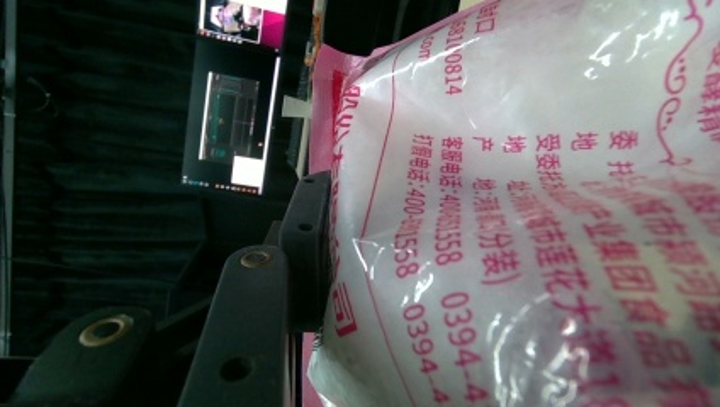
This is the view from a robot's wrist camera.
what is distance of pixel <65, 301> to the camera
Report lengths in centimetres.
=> Approximately 186.0 cm.
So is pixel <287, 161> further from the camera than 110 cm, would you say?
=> yes
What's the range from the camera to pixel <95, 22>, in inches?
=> The camera is 65.1 in from pixel <95, 22>.
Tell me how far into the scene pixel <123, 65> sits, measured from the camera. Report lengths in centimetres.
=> I'd say 170.1 cm.
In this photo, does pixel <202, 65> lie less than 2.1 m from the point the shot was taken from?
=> yes
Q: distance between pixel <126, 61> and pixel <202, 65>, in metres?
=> Roughly 0.507 m.
